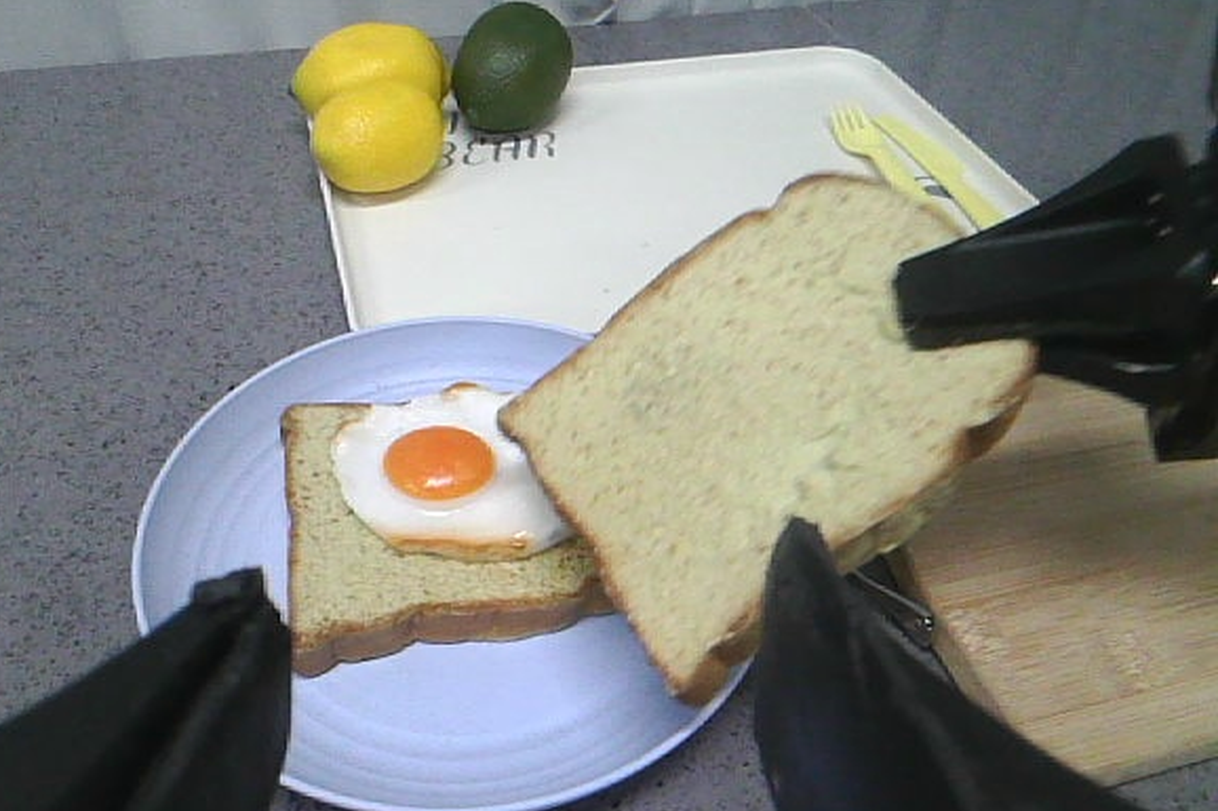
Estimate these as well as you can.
**Question:** Set the gripper width for the lime at 513,62: how wide is it? Measure in cm. Tell me briefly.
**Answer:** About 6.4 centimetres across.

**Question:** Can you tell me whether the lime at 513,62 or the plate at 466,732 is closer to the camera? Answer in a sentence.
**Answer:** The plate is nearer the lens.

